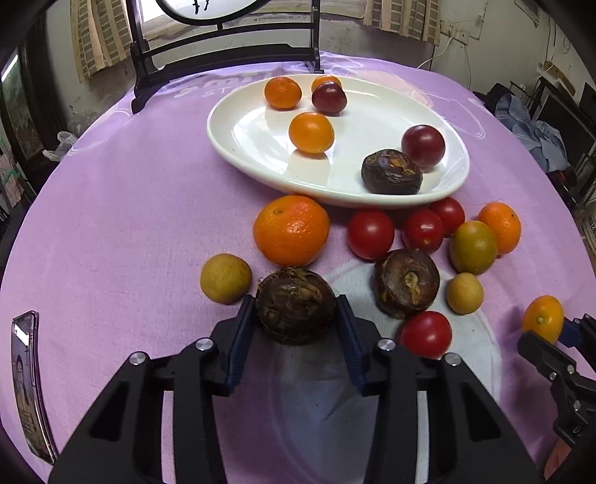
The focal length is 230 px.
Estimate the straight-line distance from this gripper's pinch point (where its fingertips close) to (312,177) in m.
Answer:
0.097

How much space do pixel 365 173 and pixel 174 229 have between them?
0.144m

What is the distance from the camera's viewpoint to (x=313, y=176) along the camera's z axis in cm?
17.0

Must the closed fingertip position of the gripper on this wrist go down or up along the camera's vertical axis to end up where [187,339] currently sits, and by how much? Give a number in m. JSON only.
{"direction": "down", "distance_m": 0.019}

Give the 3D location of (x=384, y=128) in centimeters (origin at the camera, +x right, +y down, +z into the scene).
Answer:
(10.2, -13.1, 21.9)

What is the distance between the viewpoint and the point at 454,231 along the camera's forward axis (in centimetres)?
13.8

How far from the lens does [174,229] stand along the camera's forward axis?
0.497 ft

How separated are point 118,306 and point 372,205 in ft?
0.582

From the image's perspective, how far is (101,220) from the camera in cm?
15.6

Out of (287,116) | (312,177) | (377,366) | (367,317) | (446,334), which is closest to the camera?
(377,366)

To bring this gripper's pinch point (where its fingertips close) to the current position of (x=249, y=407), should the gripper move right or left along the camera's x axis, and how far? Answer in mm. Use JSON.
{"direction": "left", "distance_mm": 23}

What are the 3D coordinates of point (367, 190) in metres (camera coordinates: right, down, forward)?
(0.054, -0.041, 0.161)

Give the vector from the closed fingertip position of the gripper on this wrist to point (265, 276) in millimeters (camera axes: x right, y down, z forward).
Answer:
(-17, -16, 4)

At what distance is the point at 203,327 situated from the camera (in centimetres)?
11.7

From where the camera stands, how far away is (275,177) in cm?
12.6

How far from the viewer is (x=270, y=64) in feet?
1.160

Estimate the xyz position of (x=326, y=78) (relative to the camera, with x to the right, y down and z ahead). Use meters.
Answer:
(0.040, -0.207, 0.228)

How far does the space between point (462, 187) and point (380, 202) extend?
14.3 centimetres

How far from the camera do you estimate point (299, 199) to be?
0.410 feet

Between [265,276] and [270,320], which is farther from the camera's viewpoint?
[265,276]

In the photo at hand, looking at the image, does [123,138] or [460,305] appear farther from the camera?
[123,138]

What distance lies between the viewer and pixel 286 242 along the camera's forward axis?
0.116 meters

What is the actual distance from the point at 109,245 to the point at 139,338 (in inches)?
3.44

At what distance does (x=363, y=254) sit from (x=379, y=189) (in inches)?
1.89

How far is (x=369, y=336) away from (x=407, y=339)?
1.33 inches

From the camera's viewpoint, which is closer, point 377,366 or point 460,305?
point 377,366

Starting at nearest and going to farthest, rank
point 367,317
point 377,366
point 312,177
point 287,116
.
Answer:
point 377,366, point 367,317, point 312,177, point 287,116
